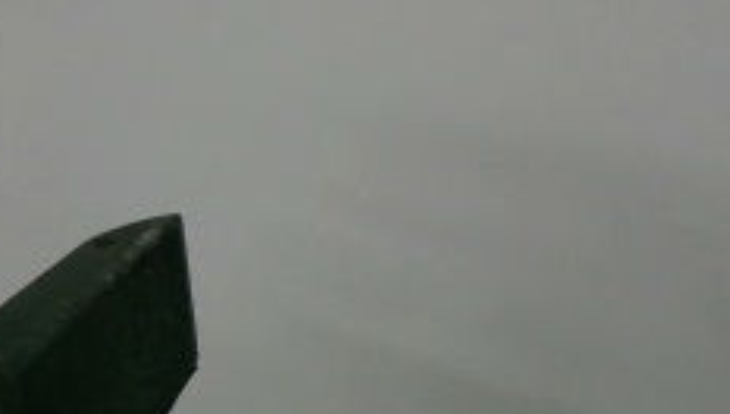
Question: Which is nearer in depth, the spot at (599, 51) or the spot at (233, 20)? Answer in JSON.
Answer: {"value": "spot at (599, 51)"}

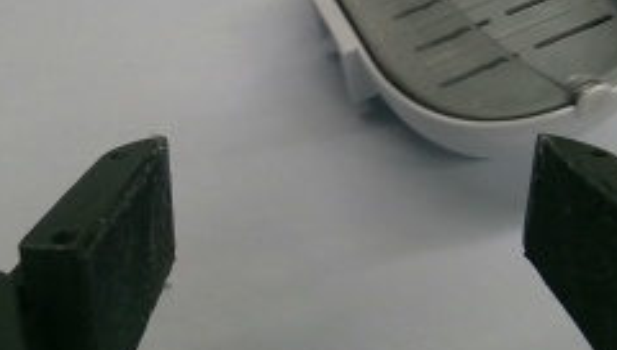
Question: Which is nearer in depth, the spot at (461, 263) or the spot at (296, 63)? Answer in JSON.
Answer: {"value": "spot at (461, 263)"}

